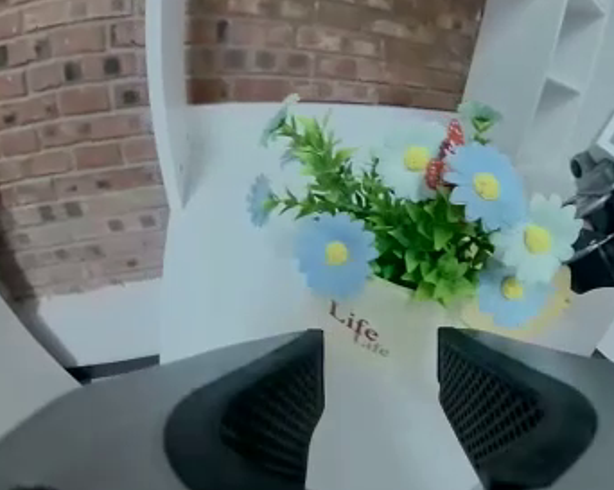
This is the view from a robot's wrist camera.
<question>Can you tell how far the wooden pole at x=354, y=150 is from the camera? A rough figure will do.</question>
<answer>I'd need a view that shows the wooden pole, and this one doesn't.</answer>
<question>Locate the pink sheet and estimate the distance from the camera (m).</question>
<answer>This photo doesn't show any pink sheet.</answer>
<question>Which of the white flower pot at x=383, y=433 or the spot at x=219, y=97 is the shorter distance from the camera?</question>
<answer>the white flower pot at x=383, y=433</answer>
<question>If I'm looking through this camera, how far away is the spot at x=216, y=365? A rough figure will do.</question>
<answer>0.09 meters</answer>
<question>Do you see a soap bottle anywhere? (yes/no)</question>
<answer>no</answer>
